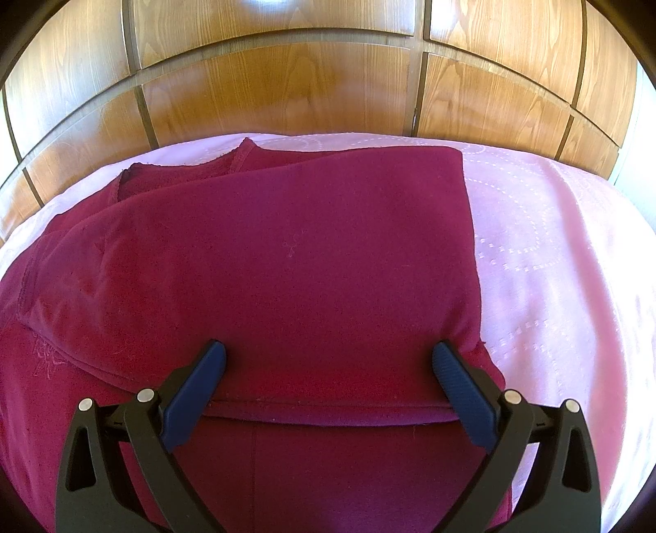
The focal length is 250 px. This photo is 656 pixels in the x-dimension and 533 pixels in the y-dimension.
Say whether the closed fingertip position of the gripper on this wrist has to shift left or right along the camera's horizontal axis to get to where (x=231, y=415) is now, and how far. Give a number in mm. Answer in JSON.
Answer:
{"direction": "left", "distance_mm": 39}

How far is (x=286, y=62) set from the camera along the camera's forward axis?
21.5cm

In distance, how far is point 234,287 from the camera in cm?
11.3

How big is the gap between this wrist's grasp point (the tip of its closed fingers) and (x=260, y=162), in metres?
0.134

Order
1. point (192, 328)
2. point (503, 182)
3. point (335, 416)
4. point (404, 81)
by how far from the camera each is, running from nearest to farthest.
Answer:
point (335, 416) → point (192, 328) → point (503, 182) → point (404, 81)

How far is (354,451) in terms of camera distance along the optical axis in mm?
81

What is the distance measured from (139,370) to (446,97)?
1.366 feet

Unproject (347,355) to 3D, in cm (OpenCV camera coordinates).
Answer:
(0.9, 3.3, 9.9)

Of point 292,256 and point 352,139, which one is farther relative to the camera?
point 352,139

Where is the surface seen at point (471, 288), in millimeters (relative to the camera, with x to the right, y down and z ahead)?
(70, 7, 106)

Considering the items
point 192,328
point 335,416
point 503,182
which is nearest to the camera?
point 335,416

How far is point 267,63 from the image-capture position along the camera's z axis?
0.213 meters

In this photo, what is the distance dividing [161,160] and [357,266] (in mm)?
246

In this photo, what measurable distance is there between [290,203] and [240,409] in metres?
0.099

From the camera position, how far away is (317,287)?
11.0cm

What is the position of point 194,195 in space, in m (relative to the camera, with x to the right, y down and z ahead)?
(-0.076, -0.046, 0.128)

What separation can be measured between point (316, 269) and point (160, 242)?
9.2 cm

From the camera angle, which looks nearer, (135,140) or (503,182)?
(503,182)

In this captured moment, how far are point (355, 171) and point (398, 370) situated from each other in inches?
4.08

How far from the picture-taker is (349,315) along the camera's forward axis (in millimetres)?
105

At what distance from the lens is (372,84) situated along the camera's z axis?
0.797 feet

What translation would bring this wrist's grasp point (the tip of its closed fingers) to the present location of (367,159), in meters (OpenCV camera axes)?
(0.024, -0.103, 0.006)

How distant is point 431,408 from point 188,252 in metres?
0.137

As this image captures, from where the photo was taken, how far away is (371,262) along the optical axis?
112 millimetres

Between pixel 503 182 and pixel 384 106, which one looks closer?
pixel 503 182

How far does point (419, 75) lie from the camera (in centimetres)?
22.8

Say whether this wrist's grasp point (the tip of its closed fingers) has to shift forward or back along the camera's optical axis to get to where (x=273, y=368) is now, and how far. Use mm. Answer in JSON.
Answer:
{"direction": "back", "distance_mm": 31}
